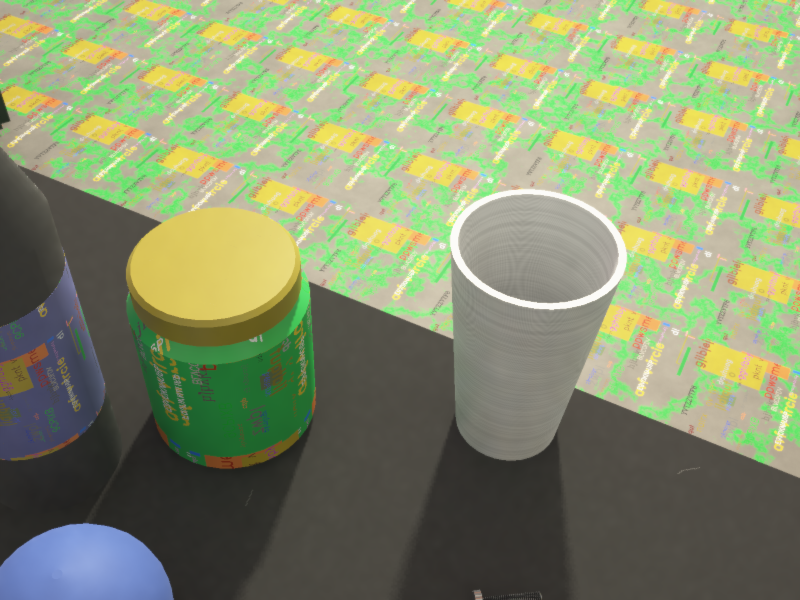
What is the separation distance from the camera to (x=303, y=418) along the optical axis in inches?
16.59

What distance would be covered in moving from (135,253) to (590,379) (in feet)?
3.853

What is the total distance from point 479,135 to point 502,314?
1.599m

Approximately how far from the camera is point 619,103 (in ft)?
6.567

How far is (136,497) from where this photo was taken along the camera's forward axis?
409 mm

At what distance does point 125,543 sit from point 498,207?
0.194 metres

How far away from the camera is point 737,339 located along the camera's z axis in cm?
153.6

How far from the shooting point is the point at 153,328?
0.362 meters

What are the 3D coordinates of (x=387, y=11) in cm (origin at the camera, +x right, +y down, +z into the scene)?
(-3.0, -69.2, 224.2)

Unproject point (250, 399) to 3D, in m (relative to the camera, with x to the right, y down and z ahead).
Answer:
(-0.061, 0.041, 0.383)

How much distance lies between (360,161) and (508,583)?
1.505m

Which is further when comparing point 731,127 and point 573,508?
point 731,127

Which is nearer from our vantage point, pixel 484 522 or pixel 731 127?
pixel 484 522

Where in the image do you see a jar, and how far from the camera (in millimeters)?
(223,335), 356 millimeters

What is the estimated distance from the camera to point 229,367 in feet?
1.198

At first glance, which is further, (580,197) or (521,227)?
(580,197)

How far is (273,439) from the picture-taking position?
409 mm

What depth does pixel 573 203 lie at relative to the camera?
383 mm
